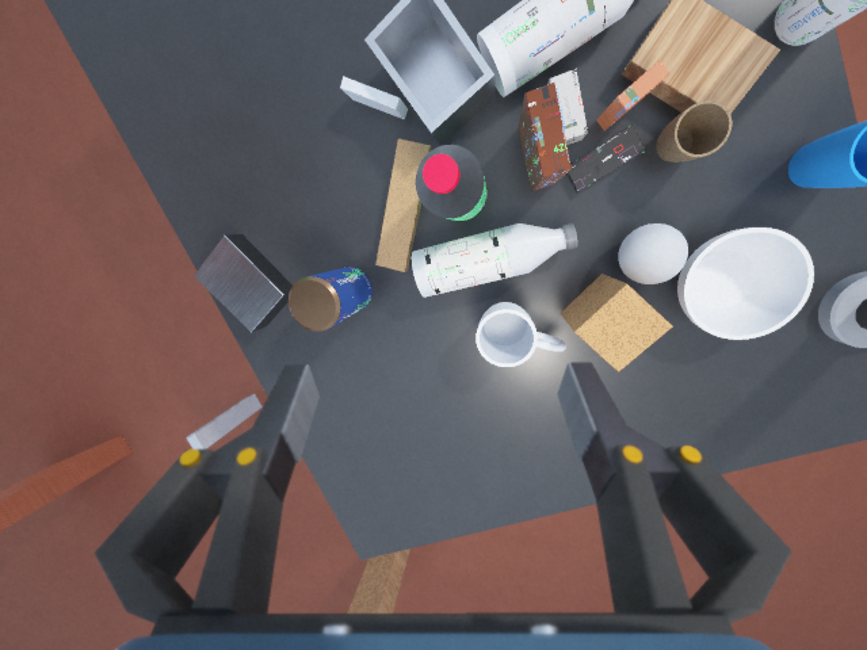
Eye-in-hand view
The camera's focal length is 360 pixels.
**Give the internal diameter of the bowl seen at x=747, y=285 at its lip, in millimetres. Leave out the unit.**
116

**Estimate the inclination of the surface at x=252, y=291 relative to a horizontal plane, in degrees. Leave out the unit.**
0

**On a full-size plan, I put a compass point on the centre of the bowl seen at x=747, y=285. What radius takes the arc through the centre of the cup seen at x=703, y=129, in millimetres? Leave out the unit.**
176

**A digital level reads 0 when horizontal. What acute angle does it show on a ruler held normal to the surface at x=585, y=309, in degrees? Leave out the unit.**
0

